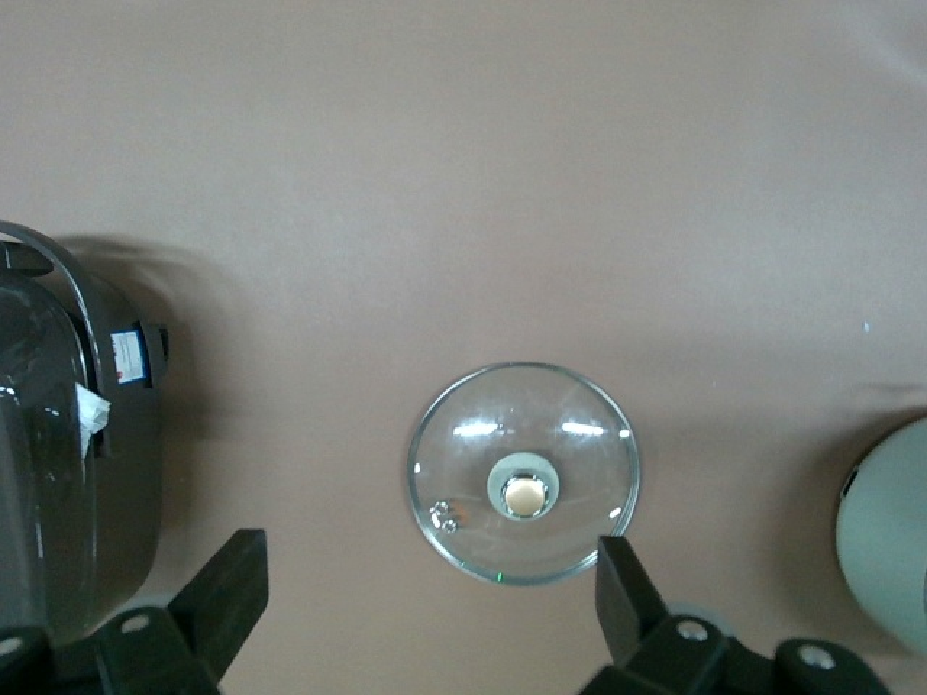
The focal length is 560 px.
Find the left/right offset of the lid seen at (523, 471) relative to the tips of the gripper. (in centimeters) right by 6.3 centimeters
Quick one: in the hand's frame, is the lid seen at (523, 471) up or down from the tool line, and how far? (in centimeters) down by 8.5 centimeters
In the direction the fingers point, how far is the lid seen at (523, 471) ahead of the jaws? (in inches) ~14.7 inches
